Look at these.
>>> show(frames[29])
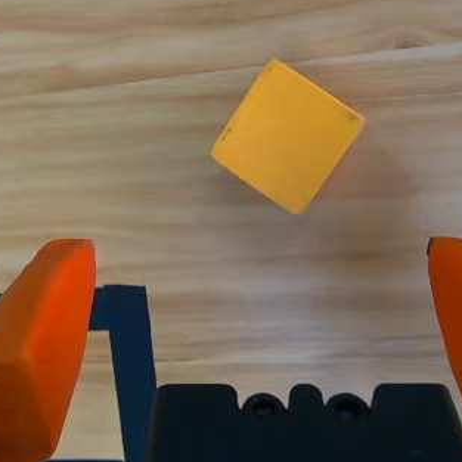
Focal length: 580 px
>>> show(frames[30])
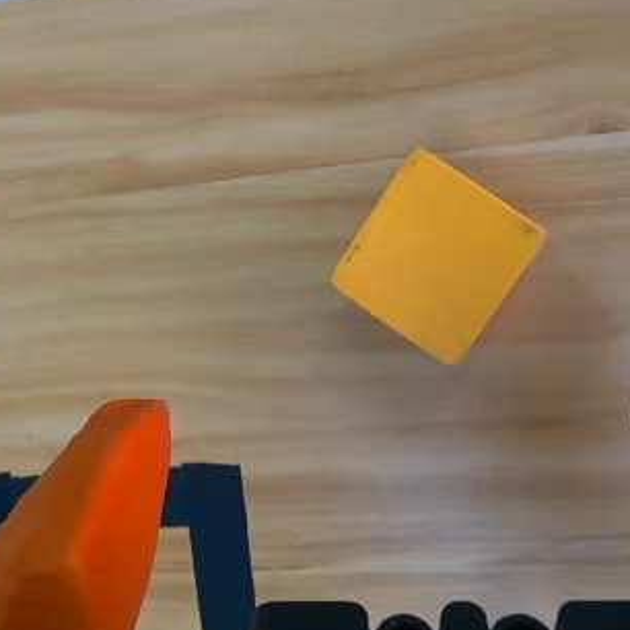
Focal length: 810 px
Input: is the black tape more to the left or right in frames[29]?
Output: left
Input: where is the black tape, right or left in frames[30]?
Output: left
